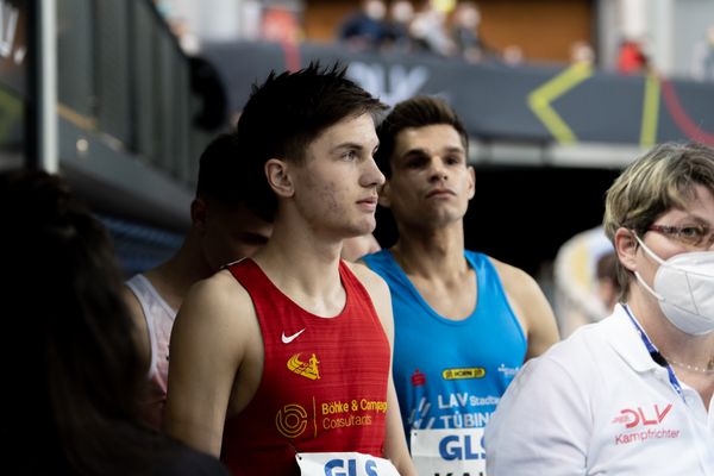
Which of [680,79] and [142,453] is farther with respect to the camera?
[680,79]

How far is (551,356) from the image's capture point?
5156 mm

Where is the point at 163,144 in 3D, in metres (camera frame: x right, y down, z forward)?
(-1.41, -0.68, 17.59)

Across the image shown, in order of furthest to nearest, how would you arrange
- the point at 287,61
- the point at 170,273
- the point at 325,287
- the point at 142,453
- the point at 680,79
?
the point at 680,79, the point at 287,61, the point at 170,273, the point at 325,287, the point at 142,453

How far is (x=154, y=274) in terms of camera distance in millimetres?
6191

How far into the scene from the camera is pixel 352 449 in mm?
4984

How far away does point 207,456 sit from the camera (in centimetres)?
333

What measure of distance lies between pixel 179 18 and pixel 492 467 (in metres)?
20.8

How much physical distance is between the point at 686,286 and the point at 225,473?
6.97ft

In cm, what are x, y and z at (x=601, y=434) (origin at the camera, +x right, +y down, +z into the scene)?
(50, 40, 495)

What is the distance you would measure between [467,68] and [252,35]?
20.1 ft

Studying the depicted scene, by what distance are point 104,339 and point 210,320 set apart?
63.2 inches

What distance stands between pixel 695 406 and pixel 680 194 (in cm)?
46

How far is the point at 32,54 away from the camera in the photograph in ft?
33.7

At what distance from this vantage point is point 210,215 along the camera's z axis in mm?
6148

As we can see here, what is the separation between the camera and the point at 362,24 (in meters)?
28.6

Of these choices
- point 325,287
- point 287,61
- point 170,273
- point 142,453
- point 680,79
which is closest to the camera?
point 142,453

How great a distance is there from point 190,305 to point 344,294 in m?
0.60

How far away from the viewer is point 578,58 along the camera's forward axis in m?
36.4

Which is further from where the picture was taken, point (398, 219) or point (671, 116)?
point (671, 116)

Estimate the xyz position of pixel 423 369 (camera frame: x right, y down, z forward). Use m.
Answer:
(0.18, 0.35, 6.42)

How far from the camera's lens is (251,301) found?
16.1ft

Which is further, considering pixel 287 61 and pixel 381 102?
pixel 287 61
